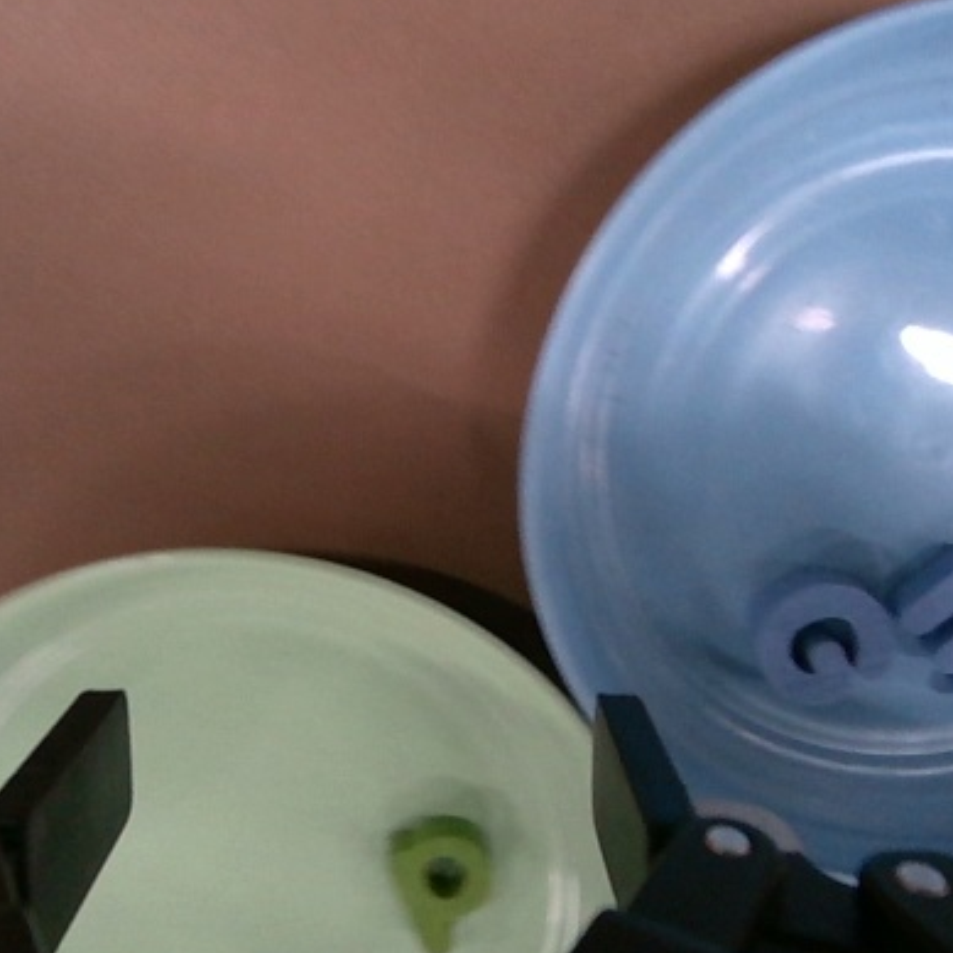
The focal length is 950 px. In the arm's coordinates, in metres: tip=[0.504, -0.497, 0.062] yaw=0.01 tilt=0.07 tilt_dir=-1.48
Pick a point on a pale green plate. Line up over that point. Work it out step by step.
Pale green plate: pixel (317, 709)
Spot straight below the gripper: (373, 631)
Gap right in the image ≈ -0.015 m
Gap up in the image ≈ -0.023 m
Image right, in the arm's axes = (cos(yaw), sin(yaw)) = (cos(0.01), sin(0.01)) = (1.000, 0.010)
Image up, in the arm's axes = (-sin(yaw), cos(yaw)) = (-0.010, 1.000)
Move = gap right × image right + gap up × image up = -0.015 × (1.000, 0.010) + (-0.023) × (-0.010, 1.000) = (-0.015, -0.023) m
Goal = tip + move = (0.504, -0.497) + (-0.015, -0.023) = (0.489, -0.520) m
Length of the move = √((-0.015)² + (-0.023)²) = 0.027 m
Already lined up (within 0.02 m)? 0.027 ≥ 0.02, so no
